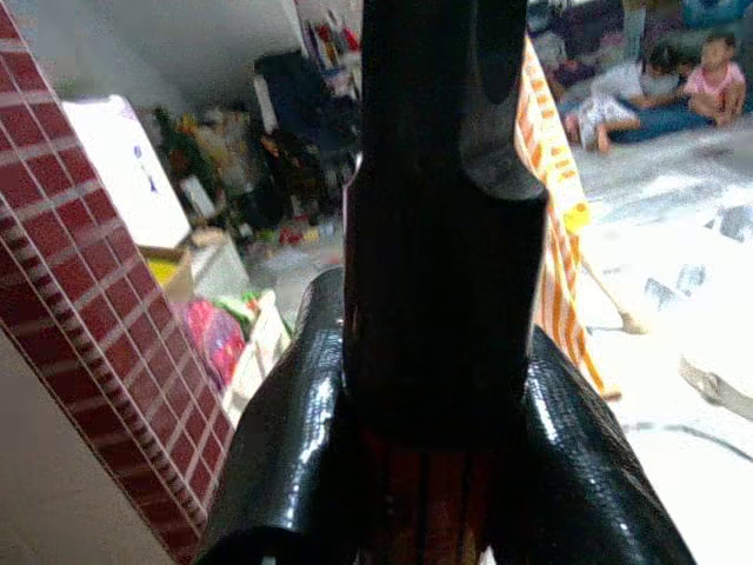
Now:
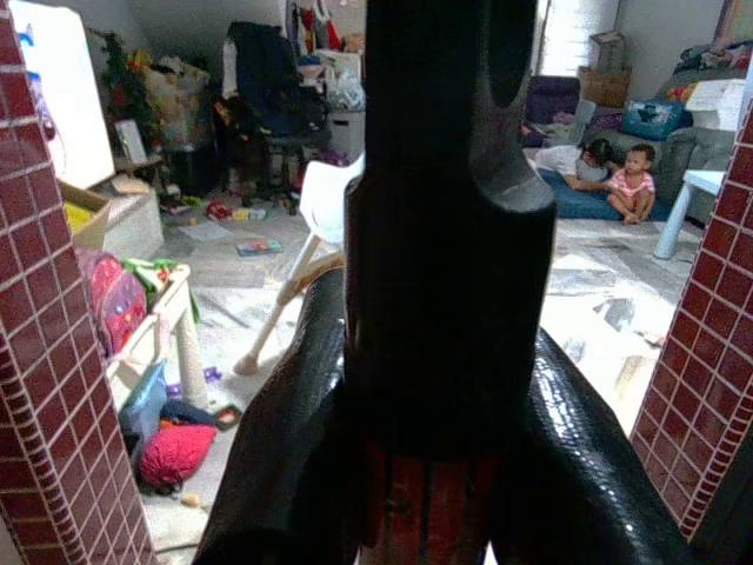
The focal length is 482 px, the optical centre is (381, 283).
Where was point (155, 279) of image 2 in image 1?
[246, 310]
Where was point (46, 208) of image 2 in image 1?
[128, 262]
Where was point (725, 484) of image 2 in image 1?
out of view
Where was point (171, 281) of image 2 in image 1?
[260, 309]
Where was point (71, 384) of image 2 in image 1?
[192, 421]
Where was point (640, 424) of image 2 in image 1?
out of view
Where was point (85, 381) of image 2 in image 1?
[204, 415]
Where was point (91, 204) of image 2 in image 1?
[171, 256]
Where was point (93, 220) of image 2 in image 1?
[178, 272]
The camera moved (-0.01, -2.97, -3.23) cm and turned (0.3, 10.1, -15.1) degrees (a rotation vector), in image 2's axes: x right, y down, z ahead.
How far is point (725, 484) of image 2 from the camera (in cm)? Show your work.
Same point in image 1: out of view, so can't triangulate
Depth by eye ≈ 66.4 cm
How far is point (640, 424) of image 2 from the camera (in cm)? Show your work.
Same point in image 1: out of view, so can't triangulate
Depth by eye ≈ 81.3 cm
